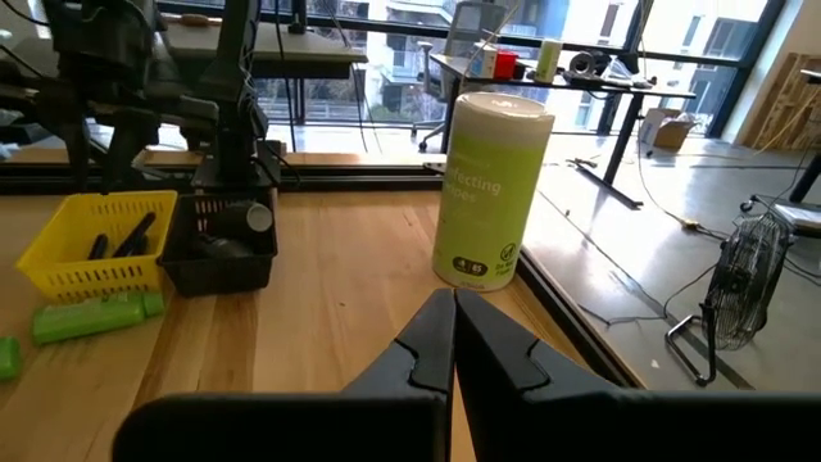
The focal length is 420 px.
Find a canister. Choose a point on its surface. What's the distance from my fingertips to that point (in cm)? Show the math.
Where the fingertips would meet: pixel (459, 301), depth: about 10.9 cm
Canister: pixel (491, 193), depth: about 43.6 cm
Ahead = object depth - fingertip depth = 43.6 - 10.9 = 32.7 cm
Right of the fingertips: about 6.6 cm
Down from the fingertips: about -5.8 cm
Straight-line distance = sqrt(ahead^2 + right^2 + down^2) = sqrt(32.7^2 + 6.6^2 + (-5.8)^2) = 33.9 cm
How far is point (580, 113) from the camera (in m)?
3.99
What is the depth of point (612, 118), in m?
4.08
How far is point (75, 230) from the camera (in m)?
0.47
